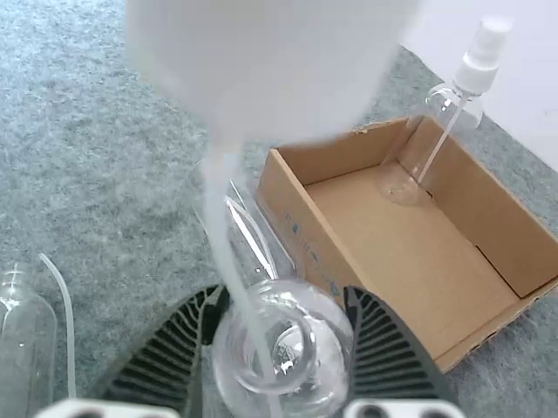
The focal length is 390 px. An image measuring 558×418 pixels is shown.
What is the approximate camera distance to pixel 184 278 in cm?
25.1

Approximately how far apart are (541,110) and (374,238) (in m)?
0.282

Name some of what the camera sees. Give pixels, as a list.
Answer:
- cardboard box [410,236]
- open bottle [283,375]

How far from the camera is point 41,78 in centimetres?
31.0

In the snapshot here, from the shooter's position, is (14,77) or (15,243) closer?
(15,243)

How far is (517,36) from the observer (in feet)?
1.451

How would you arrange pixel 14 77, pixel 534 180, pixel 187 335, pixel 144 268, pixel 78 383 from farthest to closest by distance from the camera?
pixel 534 180 → pixel 14 77 → pixel 144 268 → pixel 78 383 → pixel 187 335

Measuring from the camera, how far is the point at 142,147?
0.962 ft

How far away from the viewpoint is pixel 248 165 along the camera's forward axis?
321 mm

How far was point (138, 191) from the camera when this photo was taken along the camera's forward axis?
27.2cm

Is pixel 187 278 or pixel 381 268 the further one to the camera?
pixel 381 268

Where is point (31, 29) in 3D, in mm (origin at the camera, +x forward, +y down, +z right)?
(340, -158, -222)

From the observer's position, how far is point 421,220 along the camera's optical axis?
36.7 centimetres

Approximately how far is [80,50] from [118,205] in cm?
16.9

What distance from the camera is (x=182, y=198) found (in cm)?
28.2

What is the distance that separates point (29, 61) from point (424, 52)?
45.9 centimetres

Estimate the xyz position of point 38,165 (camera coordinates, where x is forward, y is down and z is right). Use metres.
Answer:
(0.266, -0.030, -0.167)

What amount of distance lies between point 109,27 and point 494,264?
414mm
